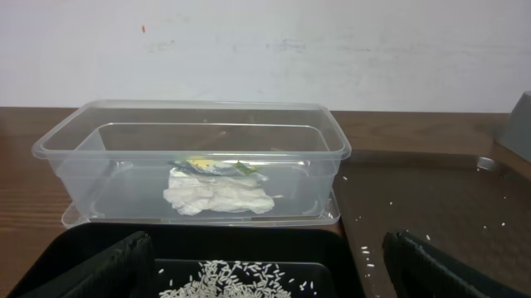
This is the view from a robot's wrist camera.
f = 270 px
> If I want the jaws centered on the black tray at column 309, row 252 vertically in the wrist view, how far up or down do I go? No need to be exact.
down: 14 centimeters
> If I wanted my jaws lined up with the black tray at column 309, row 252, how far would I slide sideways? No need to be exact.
right: 4 centimeters
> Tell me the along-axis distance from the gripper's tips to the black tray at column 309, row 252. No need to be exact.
13 centimeters
